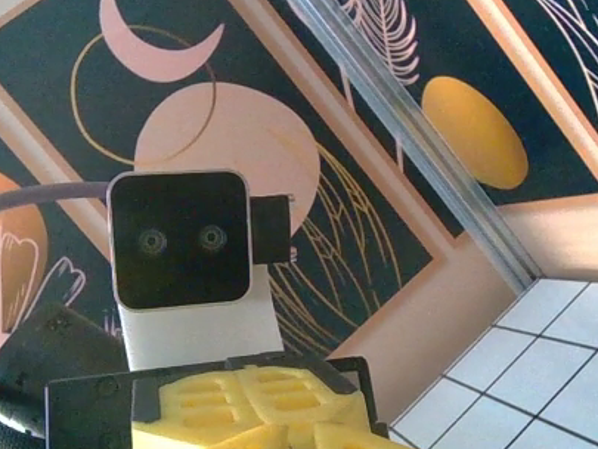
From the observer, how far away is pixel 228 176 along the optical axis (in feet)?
0.581

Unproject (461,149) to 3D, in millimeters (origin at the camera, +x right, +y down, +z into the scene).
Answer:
(225, -103, 813)

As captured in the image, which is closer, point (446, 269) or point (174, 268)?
point (174, 268)

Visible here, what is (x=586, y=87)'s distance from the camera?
55.8cm

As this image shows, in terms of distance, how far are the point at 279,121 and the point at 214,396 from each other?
70.5 cm

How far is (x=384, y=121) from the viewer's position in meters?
0.844

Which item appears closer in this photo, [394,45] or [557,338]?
[557,338]

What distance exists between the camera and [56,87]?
2.448ft

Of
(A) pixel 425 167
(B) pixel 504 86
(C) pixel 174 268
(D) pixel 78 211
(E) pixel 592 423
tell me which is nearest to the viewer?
(C) pixel 174 268

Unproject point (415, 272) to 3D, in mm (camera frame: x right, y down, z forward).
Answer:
(169, 70, 850)

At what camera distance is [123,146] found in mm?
764

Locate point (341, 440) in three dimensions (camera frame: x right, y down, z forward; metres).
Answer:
(0.006, 0.030, 0.081)

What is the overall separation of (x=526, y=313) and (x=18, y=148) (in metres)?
0.691

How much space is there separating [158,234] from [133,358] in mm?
41

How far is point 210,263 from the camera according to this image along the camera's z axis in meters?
0.179

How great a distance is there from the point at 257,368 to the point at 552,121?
571 millimetres

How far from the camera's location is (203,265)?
17.8 cm

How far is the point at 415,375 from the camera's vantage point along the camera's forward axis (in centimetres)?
83.4

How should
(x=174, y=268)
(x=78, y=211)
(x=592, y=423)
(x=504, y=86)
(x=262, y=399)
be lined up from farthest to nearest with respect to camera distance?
(x=78, y=211)
(x=504, y=86)
(x=592, y=423)
(x=174, y=268)
(x=262, y=399)

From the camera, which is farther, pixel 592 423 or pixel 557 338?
pixel 557 338

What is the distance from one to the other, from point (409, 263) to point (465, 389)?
20.0 cm

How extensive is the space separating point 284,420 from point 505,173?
0.715 meters

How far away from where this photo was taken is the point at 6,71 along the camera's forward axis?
73.2 cm
